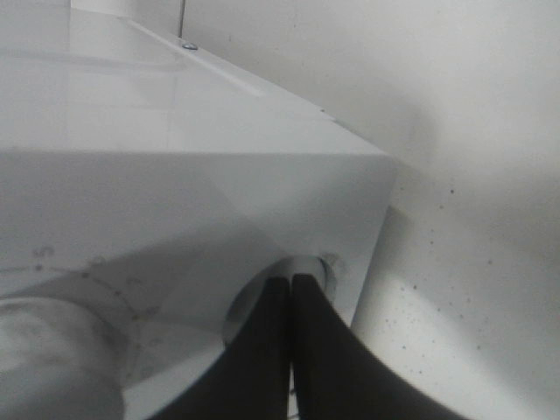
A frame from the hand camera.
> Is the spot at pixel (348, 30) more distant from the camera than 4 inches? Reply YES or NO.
YES
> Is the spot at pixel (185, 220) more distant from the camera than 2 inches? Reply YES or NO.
YES
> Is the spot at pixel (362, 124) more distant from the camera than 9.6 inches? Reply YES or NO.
NO
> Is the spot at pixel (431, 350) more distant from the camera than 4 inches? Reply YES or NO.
YES
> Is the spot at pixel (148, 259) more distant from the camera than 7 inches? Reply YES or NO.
NO
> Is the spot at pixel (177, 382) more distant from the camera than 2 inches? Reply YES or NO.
YES
